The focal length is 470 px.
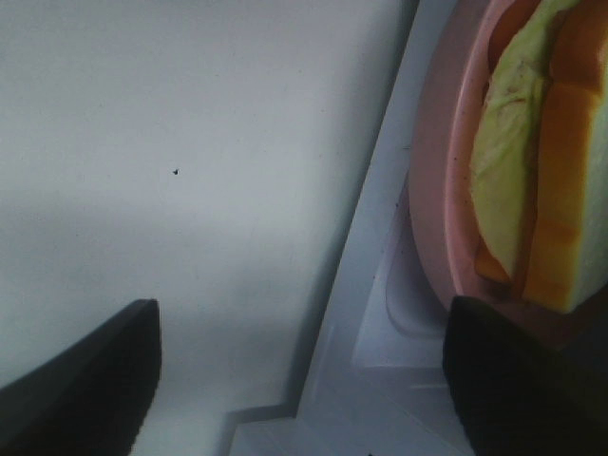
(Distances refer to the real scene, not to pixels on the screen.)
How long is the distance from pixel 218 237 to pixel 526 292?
0.150 meters

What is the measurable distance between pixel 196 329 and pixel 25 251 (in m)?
0.084

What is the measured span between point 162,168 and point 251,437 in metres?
0.132

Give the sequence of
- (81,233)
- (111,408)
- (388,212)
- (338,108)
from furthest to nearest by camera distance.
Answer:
(338,108), (388,212), (81,233), (111,408)

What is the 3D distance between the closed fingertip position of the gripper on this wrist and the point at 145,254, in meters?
0.117

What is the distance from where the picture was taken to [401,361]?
24.4 cm

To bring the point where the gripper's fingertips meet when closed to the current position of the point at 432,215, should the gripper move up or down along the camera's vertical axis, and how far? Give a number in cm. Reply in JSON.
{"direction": "up", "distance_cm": 2.9}

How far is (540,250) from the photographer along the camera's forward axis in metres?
0.220

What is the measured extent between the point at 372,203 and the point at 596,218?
0.097 meters

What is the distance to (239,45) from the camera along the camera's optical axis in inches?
8.41

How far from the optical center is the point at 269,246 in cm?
24.5

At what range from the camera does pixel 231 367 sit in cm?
24.8

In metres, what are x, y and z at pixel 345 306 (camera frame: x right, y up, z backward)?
(0.020, -0.047, -0.233)

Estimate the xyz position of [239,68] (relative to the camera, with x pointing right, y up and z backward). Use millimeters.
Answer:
(-29, 64, -216)

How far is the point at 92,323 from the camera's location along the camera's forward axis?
207 millimetres

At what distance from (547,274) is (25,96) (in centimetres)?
23.1

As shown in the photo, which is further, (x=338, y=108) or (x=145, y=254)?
(x=338, y=108)

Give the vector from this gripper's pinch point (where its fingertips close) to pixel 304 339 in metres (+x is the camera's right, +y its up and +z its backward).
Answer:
(0.000, -0.042, -0.147)

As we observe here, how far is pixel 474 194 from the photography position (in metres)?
0.206

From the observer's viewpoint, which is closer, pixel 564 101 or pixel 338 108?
pixel 564 101

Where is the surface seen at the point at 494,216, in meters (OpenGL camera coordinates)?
(0.086, -0.003, -0.215)

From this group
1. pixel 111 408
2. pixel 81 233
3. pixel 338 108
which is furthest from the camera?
pixel 338 108

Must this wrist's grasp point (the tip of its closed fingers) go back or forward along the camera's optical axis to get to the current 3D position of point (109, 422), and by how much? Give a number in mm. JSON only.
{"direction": "back", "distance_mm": 30}

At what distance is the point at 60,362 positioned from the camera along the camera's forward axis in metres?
0.086

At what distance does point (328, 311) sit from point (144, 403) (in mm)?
143

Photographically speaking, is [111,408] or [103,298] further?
[103,298]

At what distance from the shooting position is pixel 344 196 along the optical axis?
26.1 centimetres
